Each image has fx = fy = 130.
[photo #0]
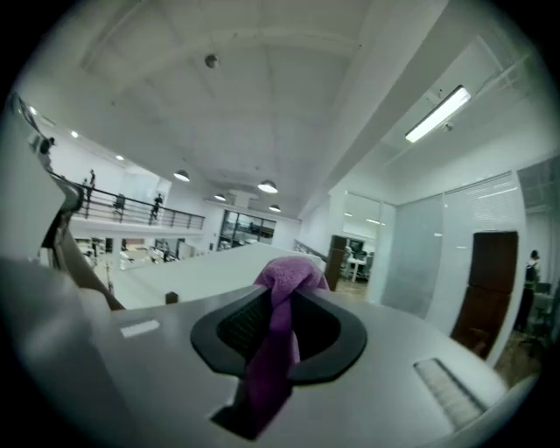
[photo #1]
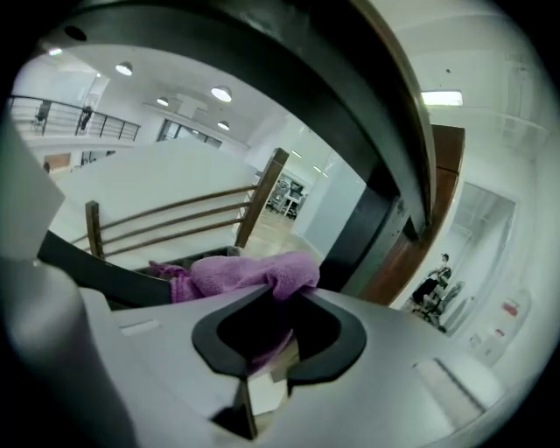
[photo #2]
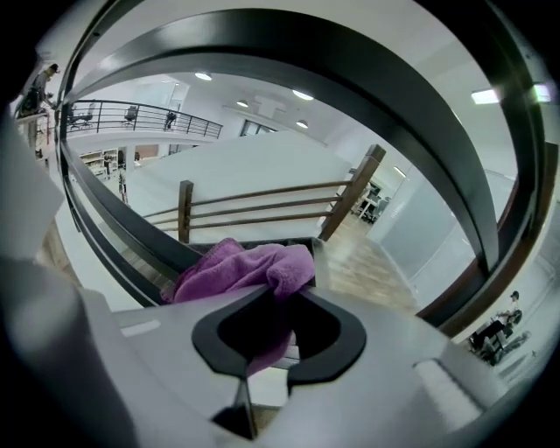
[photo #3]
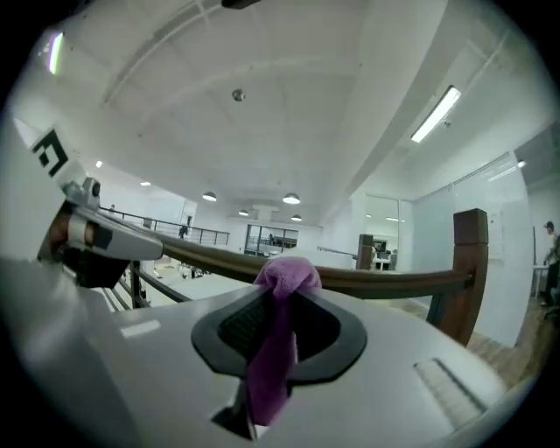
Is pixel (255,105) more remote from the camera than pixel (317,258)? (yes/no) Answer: yes
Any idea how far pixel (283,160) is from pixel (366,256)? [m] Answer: 3.49 metres
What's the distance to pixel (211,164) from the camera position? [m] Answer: 4.39 metres
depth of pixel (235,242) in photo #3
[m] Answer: 7.84 metres
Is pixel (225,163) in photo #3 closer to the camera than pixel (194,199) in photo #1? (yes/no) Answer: no
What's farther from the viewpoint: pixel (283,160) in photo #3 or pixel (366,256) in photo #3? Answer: pixel (283,160) in photo #3
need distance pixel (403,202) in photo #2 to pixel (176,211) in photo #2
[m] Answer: 4.27 metres
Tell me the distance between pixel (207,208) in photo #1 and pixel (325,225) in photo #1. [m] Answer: 2.31 metres
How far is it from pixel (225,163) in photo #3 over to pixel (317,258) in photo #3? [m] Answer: 4.40 metres
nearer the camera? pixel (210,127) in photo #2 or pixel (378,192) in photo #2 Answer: pixel (210,127) in photo #2
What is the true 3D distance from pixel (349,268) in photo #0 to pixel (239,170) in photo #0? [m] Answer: 5.67 metres
